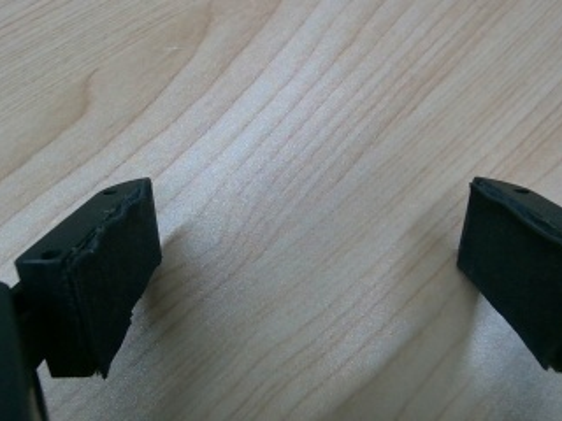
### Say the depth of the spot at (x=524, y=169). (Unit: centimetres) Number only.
11.3

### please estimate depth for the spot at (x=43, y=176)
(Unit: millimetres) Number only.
112

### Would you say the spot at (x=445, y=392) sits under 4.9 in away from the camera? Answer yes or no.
Yes.

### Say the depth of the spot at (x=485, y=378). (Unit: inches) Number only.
3.5

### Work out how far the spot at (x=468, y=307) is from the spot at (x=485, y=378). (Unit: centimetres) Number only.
1.7

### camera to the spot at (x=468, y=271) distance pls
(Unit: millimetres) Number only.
97

